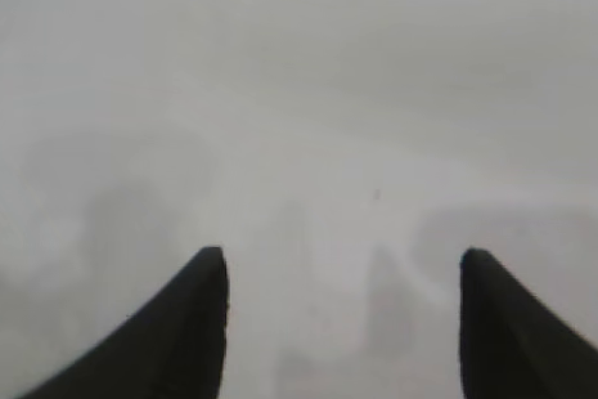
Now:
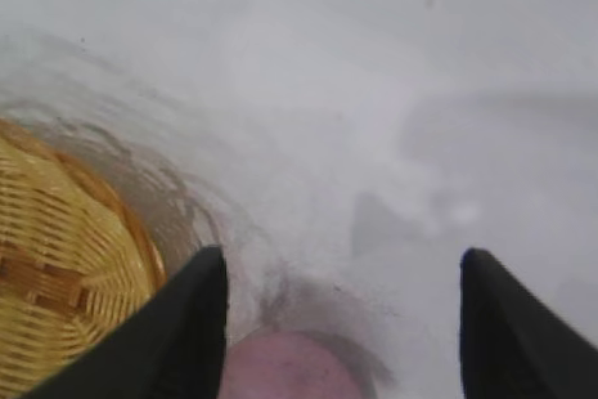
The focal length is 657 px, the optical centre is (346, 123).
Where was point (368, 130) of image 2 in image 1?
[339, 316]
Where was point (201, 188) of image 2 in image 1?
hidden
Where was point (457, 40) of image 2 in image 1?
[406, 221]
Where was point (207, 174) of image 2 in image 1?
hidden
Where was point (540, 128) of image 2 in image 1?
hidden
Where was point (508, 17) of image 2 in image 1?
[447, 195]
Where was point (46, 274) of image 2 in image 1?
out of view
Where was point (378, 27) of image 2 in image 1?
[335, 218]
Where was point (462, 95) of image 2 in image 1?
[418, 271]
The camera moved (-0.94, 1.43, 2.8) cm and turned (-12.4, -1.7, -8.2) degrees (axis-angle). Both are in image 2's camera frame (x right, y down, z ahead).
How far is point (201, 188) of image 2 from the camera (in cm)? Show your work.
Same point in image 1: hidden, so can't triangulate
Depth ≈ 24.2 cm
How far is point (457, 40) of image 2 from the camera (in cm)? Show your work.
Same point in image 1: (406, 221)
Lens distortion: small
Without the rotation = (406, 221) rotated by (12.4, 1.7, 8.2) degrees = (421, 87)
Shift in y = 87 − 40 = 47 px
Pixels from centre = 87 − 123 = -36 px
Depth = (focal length × move down − pixels from centre × move ahead) / shift = (657 × 1.43 − (-36) × 2.8) / 47 = (939.51 − (-100.8)) / 47 = 1040.31 / 47 = 22.1 cm
